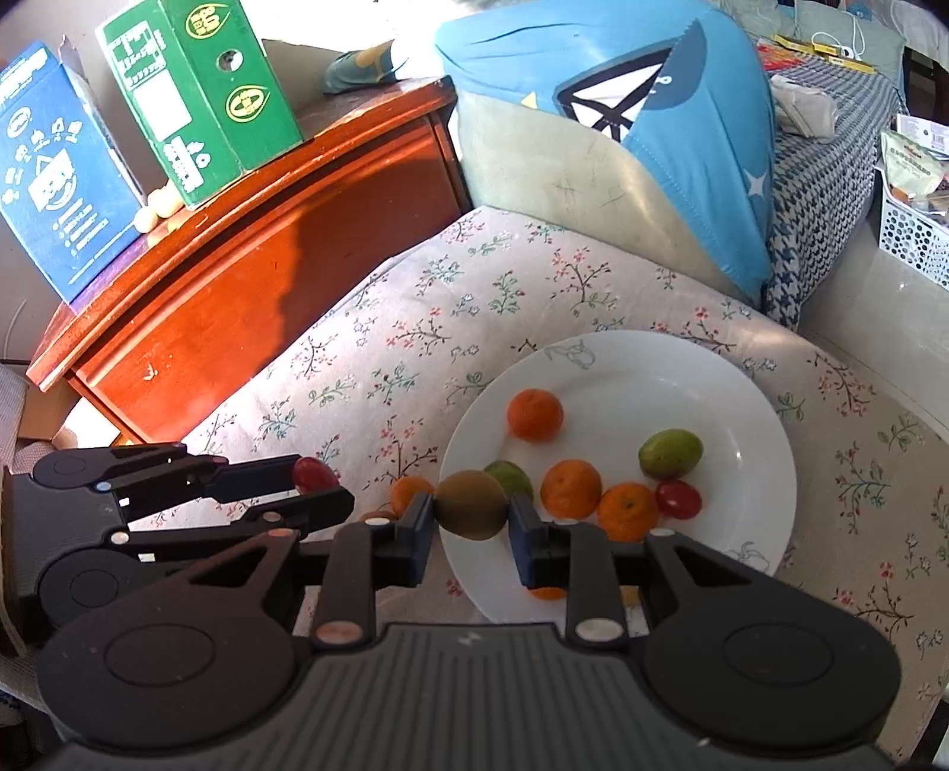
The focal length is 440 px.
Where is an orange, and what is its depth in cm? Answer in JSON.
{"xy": [571, 488], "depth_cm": 21.2}
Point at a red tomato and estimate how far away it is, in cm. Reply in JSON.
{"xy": [680, 502], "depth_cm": 19.6}
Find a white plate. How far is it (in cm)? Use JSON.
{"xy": [624, 386], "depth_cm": 26.3}
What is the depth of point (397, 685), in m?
0.046
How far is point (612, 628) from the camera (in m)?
0.057
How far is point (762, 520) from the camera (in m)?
0.182
